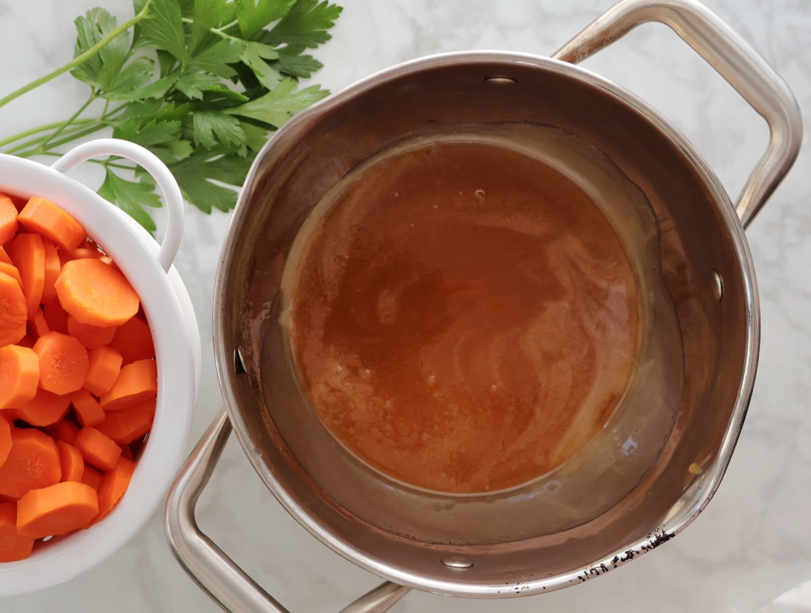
Please check if the brown liquid in pot's width goes beyond 2.7in.
Options: Yes | No
Answer:
Yes
17in wide hole, the pot interior pass or not
Options: No | Yes
Answer:
Yes
Need depth of the bowl handle at [150, 167] from the camera.
Options: 12.9in | 7.0in
Answer:
12.9in
Can you tell how far the sliced carrot at [29, 267] is from the camera?
Options: 12.9in | 27.1in
Answer:
12.9in
how long is the thing, the sliced carrot at [29, 267]
Options: 1.1in | 4.1in | 2.7in | 1.7in
Answer:
1.1in
width of the pot rim at [692, 493]?
Options: 7.7in | 3.9in
Answer:
7.7in
